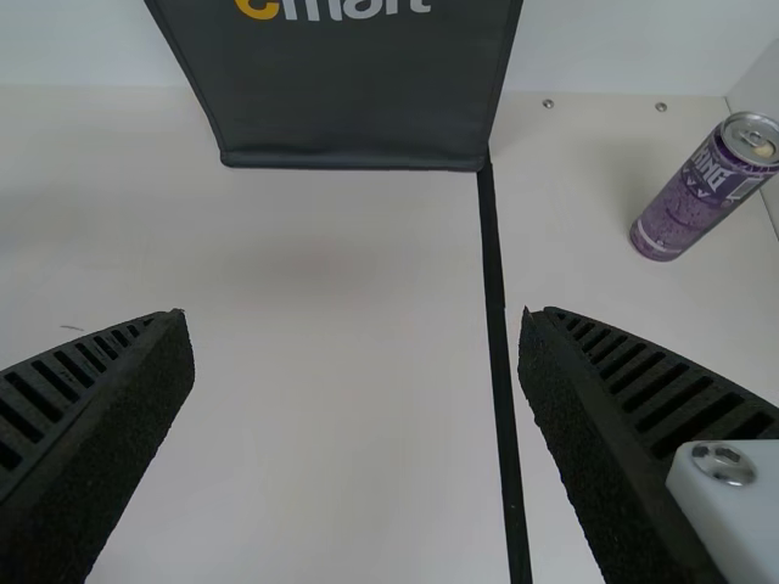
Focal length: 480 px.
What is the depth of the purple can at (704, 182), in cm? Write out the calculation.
Actual size: about 5.7 cm
Edges: (686, 161), (730, 212)
Apparent size = sqrt((730 - 686)^2 + (212 - 161)^2) = 67 px
Distance from the camera = focal length * actual size / apparent size = 480 * 5.7 / 67 = 40.8 cm
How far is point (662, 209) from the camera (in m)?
0.445
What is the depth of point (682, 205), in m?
0.421
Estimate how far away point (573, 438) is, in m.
0.084
